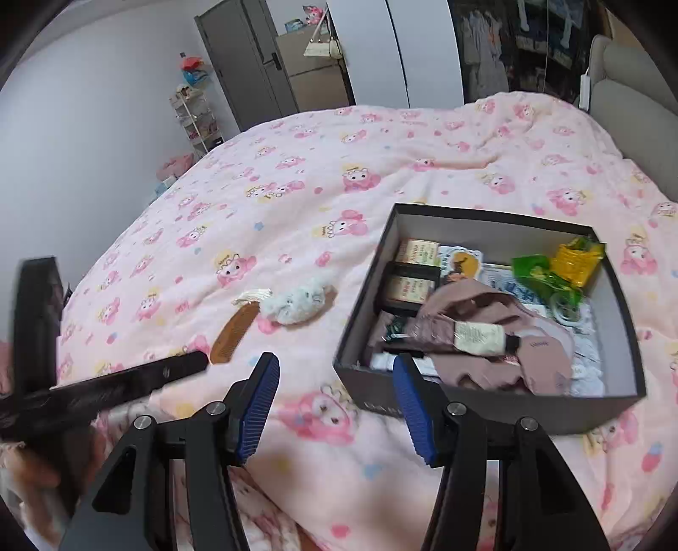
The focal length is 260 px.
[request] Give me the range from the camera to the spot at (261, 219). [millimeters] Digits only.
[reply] 494
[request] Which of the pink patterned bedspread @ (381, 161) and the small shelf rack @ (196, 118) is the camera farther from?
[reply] small shelf rack
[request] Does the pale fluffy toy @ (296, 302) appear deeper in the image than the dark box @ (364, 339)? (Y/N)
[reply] Y
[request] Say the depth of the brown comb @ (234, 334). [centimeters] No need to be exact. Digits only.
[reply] 36
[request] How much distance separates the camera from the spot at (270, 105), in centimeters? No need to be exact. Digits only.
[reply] 213
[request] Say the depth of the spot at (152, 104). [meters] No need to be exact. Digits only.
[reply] 1.47
